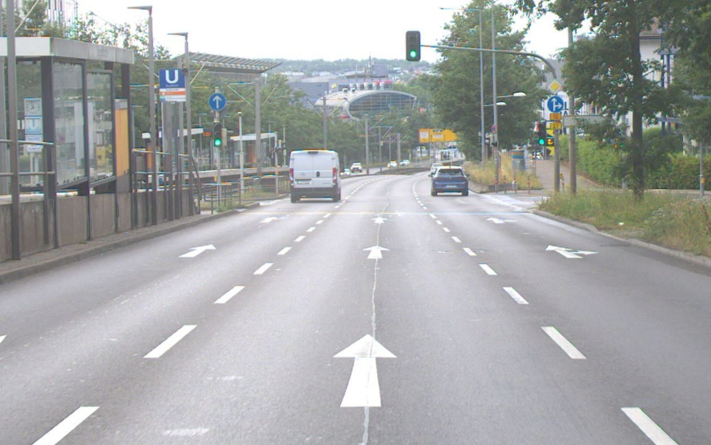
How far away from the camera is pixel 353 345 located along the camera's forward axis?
632 inches

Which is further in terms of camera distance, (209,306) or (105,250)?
(105,250)

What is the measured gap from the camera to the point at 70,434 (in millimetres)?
10986

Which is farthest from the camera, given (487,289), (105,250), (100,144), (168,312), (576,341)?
(100,144)

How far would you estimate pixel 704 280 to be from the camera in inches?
981

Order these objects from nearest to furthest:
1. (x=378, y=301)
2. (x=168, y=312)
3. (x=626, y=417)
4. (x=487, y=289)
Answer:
(x=626, y=417) → (x=168, y=312) → (x=378, y=301) → (x=487, y=289)

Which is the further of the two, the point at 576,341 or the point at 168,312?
the point at 168,312

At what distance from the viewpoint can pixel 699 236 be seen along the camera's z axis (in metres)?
32.5

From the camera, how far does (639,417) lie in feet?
37.9

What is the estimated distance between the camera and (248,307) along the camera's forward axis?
2038 cm

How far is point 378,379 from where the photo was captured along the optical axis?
13628mm

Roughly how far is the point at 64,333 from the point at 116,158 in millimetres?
22525

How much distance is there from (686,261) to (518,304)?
9324mm

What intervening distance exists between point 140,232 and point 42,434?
89.2 feet

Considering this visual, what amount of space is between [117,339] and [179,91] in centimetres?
3708

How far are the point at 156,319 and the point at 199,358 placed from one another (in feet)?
12.6

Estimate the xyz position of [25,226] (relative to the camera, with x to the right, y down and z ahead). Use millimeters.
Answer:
(-4732, 55, 27953)

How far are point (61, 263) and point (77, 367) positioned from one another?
1333 cm

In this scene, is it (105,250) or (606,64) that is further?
(606,64)

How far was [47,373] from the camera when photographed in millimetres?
13905

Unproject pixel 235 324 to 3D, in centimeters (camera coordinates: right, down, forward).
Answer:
(-111, 94, 1800)

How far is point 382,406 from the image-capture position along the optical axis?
1207cm

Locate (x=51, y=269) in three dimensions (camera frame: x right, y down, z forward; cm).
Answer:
(-415, 64, 2657)
